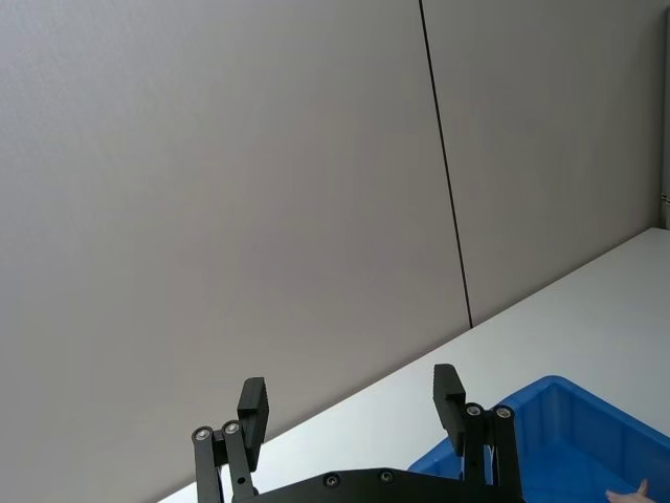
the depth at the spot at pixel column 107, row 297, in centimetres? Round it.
The camera is 37cm from the spot at pixel column 107, row 297.

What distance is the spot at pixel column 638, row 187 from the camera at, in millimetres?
Maybe 685mm.

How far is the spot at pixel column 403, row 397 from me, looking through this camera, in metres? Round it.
The depth is 0.48m.

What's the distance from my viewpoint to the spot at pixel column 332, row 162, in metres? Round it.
The spot at pixel column 332, row 162 sits about 0.44m away.

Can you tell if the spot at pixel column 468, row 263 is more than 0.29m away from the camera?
Yes.

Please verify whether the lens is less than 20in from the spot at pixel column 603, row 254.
No.

